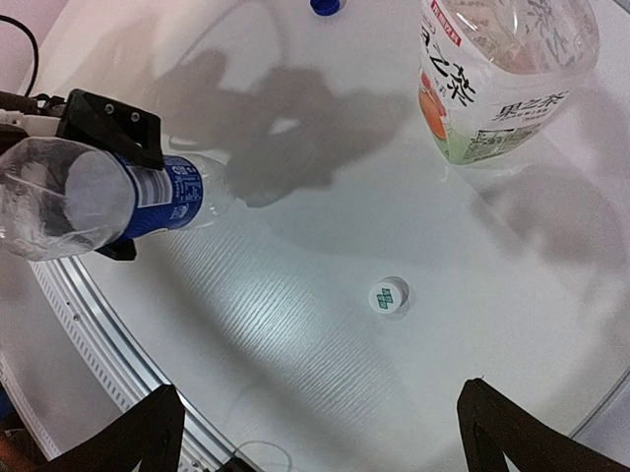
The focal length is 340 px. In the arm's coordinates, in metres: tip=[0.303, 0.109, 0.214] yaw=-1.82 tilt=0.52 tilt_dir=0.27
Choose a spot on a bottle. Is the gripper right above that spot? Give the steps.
Bottle: at (75, 199)
Where the gripper would land: (383, 295)
Gap right in the image ≈ -0.124 m
Gap up in the image ≈ 0.073 m
Image right, in the arm's axes = (cos(yaw), sin(yaw)) = (cos(-1.82), sin(-1.82)) = (-0.247, -0.969)
Image up, in the arm's axes = (-sin(yaw), cos(yaw)) = (0.969, -0.247)
Move = gap right × image right + gap up × image up = -0.124 × (-0.247, -0.969) + 0.073 × (0.969, -0.247) = (0.101, 0.102) m
Goal = tip + move = (0.303, 0.109) + (0.101, 0.102) = (0.404, 0.211) m
Length of the move = √(0.101² + 0.102²) = 0.144 m
Lined up (within 0.02 m)? 0.144 ≥ 0.02, so no
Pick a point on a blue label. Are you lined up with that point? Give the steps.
Blue label: at (169, 194)
Where the gripper would land: (383, 295)
Gap right in the image ≈ -0.114 m
Gap up in the image ≈ 0.081 m
Image right, in the arm's axes = (cos(yaw), sin(yaw)) = (cos(-1.82), sin(-1.82)) = (-0.247, -0.969)
Image up, in the arm's axes = (-sin(yaw), cos(yaw)) = (0.969, -0.247)
Move = gap right × image right + gap up × image up = -0.114 × (-0.247, -0.969) + 0.081 × (0.969, -0.247) = (0.107, 0.090) m
Goal = tip + move = (0.303, 0.109) + (0.107, 0.090) = (0.410, 0.199) m
Length of the move = √(0.107² + 0.090²) = 0.140 m
Lined up (within 0.02 m)? 0.140 ≥ 0.02, so no
